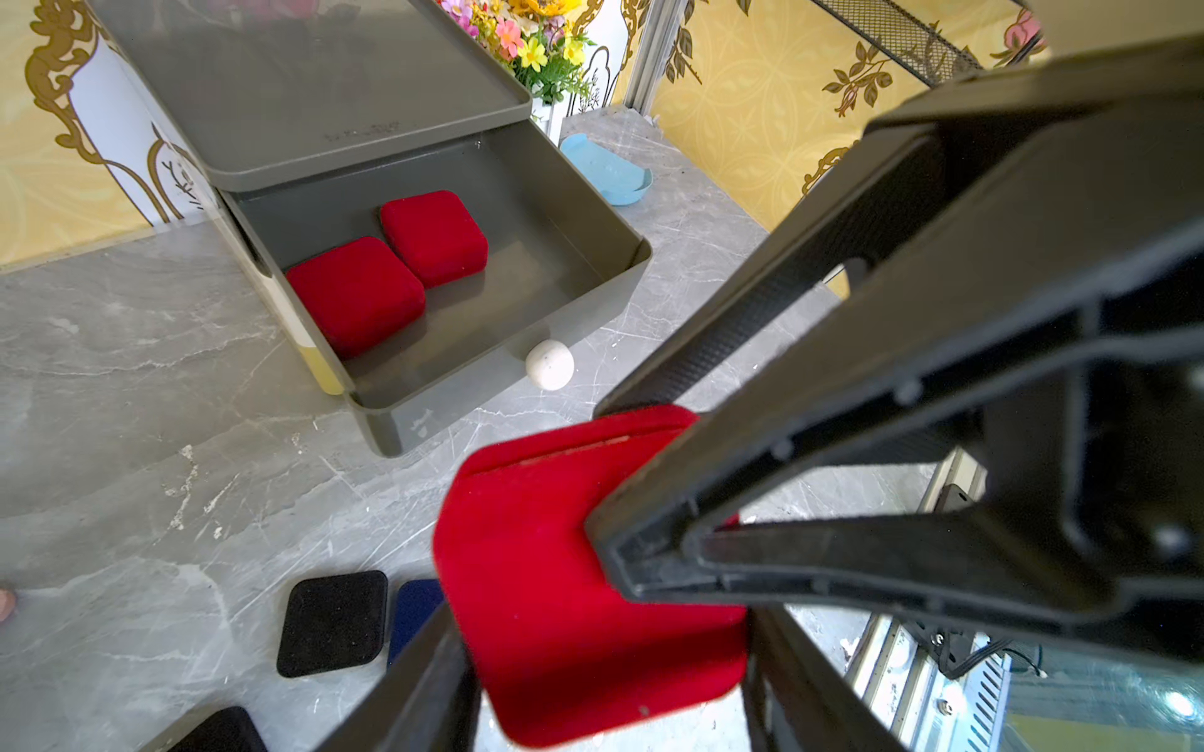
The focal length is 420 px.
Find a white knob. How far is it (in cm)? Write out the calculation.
Pixel: (549, 358)
Endpoints: (531, 381), (569, 350)
Span in pixels = sqrt((569 - 531)^2 + (381 - 350)^2) = 49 px
True span: about 2.7 cm
Depth = focal length * true span / span in pixels = 420 * 2.7 / 49 = 23.1 cm
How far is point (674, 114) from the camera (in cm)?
79.2
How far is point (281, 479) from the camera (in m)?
0.331
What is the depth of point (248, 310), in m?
0.390
